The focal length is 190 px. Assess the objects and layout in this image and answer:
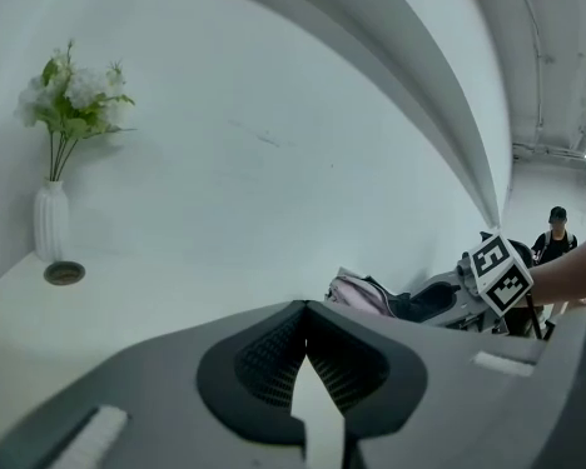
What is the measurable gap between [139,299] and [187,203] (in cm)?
22.8

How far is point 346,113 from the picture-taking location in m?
0.397

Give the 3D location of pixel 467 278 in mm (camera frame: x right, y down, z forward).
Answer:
(268, 77, 228)

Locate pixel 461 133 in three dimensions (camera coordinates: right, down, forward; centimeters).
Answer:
(79.9, -45.6, 62.1)

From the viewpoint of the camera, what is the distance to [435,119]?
22.87 inches

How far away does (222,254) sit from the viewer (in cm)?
38.9

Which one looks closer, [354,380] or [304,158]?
[354,380]

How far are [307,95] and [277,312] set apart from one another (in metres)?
0.418

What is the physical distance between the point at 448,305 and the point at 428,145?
0.679 m

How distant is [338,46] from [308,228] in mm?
466

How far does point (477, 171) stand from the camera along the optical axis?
92.9 centimetres

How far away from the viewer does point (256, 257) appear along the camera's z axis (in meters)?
0.429

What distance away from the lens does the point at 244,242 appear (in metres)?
0.404

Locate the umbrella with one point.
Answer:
(359,293)

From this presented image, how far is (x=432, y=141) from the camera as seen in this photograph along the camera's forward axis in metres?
0.618

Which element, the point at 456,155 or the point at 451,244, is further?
the point at 451,244

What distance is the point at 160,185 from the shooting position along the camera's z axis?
0.288 metres

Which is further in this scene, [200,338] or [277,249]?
[277,249]
